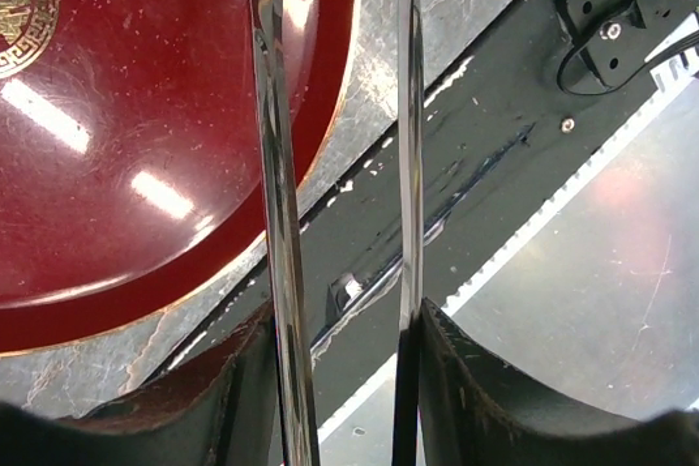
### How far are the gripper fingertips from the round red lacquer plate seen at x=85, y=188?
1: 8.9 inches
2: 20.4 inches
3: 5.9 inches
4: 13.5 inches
3

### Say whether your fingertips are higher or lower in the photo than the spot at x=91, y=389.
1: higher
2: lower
1

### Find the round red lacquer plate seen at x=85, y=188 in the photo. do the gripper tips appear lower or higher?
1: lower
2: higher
1

